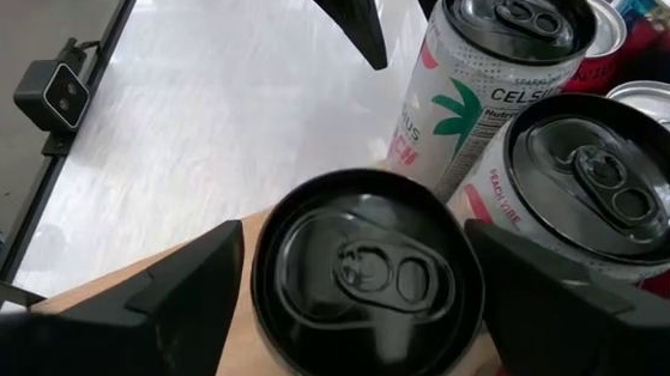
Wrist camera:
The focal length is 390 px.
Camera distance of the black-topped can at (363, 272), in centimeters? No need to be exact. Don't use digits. Ten centimetres
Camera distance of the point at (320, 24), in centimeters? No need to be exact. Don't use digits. Forty-two centimetres
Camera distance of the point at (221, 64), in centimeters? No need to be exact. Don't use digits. Thirty-nine centimetres
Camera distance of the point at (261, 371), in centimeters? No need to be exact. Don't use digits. Twenty-two centimetres
